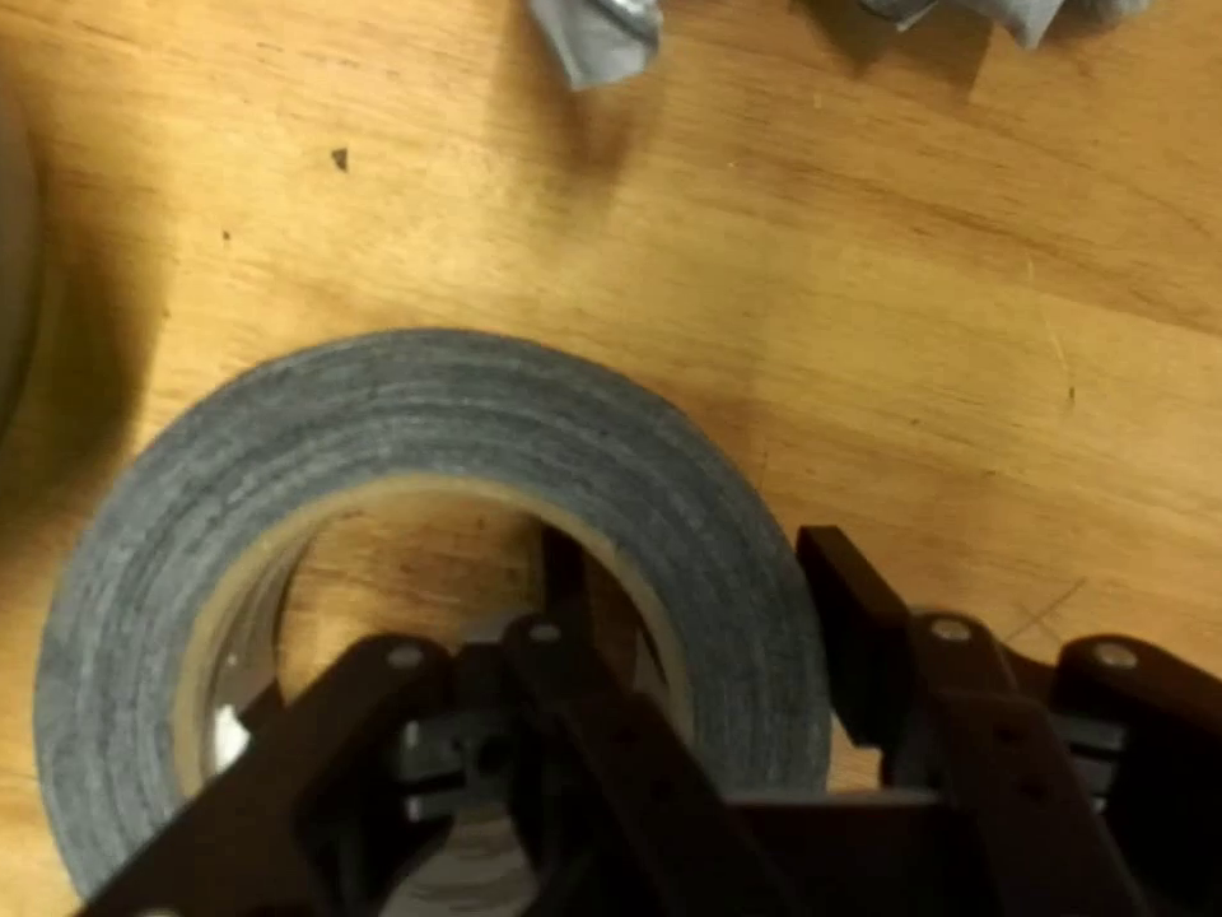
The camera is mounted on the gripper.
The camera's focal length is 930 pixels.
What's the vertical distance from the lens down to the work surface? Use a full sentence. The camera is 19.3 centimeters above the work surface.
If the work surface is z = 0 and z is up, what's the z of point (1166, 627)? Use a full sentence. Point (1166, 627) is 0.0 centimeters above the work surface.
